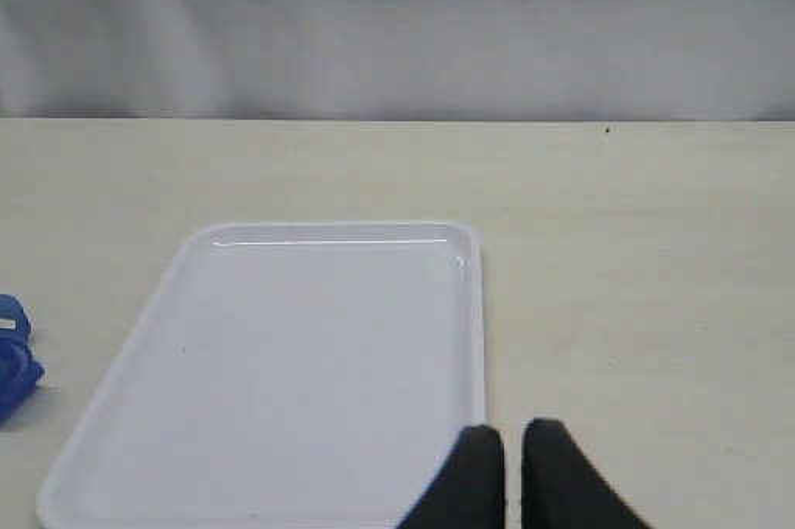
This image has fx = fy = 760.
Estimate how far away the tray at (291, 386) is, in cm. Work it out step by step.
Real span: about 20.3 cm
Opposite edges: (98, 388), (484, 388)
Apparent span = 484 - 98 = 386 px
Depth = focal length * real span / apparent span = 760 * 20.3 / 386 = 40.0 cm
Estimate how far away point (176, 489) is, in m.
0.36
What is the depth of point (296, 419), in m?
0.40
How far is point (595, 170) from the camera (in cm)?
63.9
